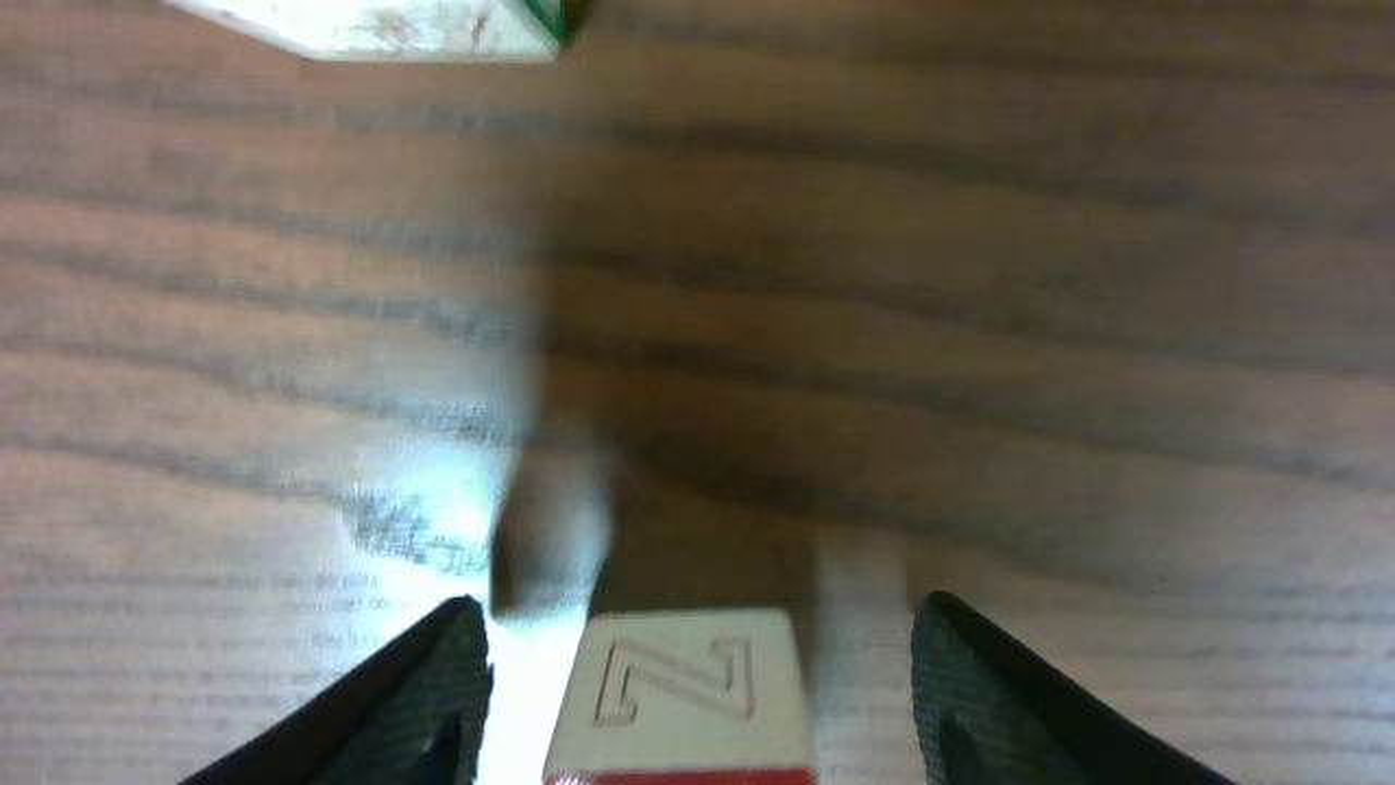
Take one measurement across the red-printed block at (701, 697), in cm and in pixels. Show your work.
Real size ~ 2.8 cm
Opposite edges: (567, 697), (803, 697)
Size in pixels = 803 - 567 = 236 px
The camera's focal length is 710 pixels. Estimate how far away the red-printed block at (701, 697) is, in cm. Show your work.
Distance = focal length * real size / size in pixels = 710 * 2.8 / 236 = 8.4 cm
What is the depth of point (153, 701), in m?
0.108
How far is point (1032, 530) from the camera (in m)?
0.099
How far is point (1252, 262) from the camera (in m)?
0.090
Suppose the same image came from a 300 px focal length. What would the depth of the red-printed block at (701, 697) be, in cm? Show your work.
Distance = focal length * real size / size in pixels = 300 * 2.8 / 236 = 3.6 cm
